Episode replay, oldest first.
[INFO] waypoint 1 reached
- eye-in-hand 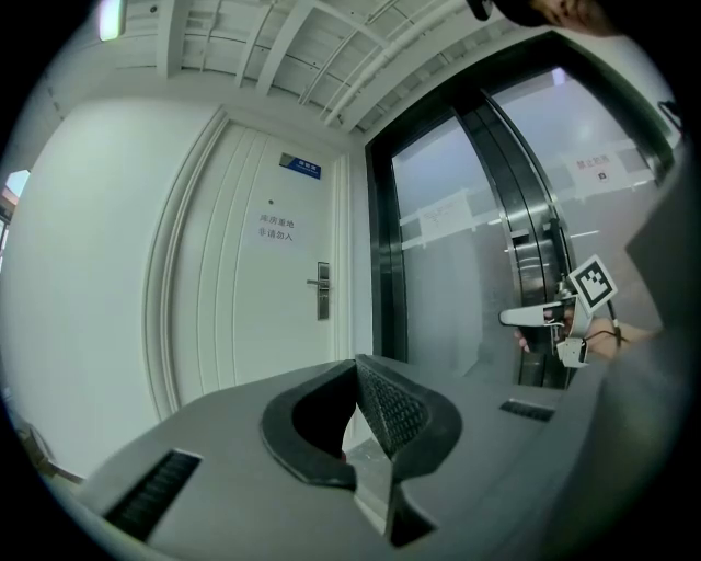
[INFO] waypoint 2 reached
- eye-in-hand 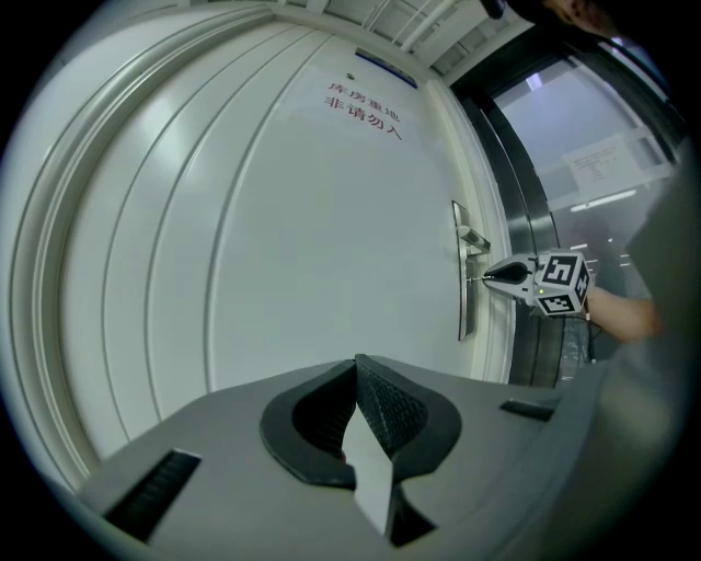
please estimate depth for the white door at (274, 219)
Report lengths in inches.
About 7.0 in
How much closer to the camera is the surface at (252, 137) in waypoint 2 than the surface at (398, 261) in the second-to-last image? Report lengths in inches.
38.4 in
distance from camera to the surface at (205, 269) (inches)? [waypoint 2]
About 5.6 in
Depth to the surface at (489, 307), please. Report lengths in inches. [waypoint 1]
About 26.5 in
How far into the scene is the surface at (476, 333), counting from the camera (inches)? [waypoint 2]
About 13.5 in
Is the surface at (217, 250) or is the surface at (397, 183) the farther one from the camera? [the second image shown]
The surface at (397, 183)
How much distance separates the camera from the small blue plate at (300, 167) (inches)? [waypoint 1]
About 37.9 in
